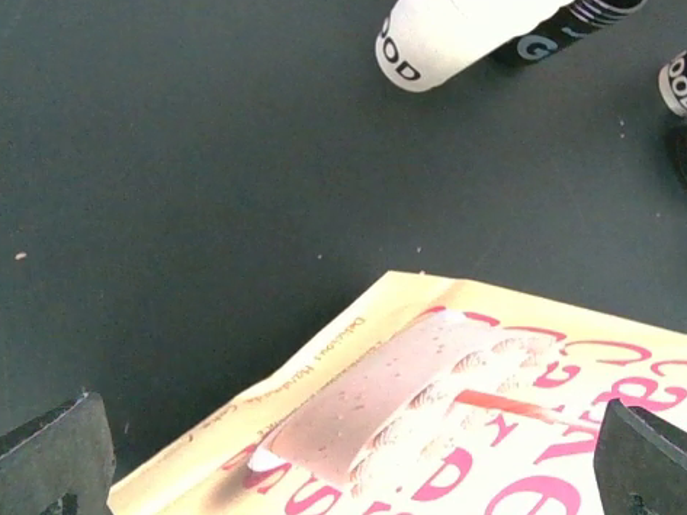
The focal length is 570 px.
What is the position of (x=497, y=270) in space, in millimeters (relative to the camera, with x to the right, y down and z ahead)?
(120, 10, 445)

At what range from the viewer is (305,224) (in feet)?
1.266

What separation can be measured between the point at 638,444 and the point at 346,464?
122mm

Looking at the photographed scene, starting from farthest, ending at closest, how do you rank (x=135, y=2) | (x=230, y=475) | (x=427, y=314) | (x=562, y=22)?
(x=562, y=22)
(x=135, y=2)
(x=427, y=314)
(x=230, y=475)

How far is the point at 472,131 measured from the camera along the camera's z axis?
0.463m

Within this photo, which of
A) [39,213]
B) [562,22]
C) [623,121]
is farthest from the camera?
[623,121]

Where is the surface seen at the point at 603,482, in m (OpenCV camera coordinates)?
(0.043, 0.037, 0.093)

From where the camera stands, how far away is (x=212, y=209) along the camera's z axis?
1.187 ft

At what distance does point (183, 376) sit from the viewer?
1.100 ft

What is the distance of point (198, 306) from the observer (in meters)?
0.346

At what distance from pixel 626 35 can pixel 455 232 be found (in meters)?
0.327

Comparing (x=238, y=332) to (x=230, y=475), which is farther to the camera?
(x=238, y=332)

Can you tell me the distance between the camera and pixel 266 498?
193mm

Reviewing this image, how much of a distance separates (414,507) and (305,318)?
0.219 meters

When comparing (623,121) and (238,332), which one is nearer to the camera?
(238,332)

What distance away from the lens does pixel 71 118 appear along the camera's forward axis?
33.7cm

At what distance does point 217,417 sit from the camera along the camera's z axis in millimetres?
287

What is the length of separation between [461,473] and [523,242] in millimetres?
326

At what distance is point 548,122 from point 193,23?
310mm

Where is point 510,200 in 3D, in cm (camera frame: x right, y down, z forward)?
(13.7, -4.7, 46.4)

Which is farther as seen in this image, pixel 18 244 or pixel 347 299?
pixel 347 299

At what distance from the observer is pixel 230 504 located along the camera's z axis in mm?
202

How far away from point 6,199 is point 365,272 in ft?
0.728
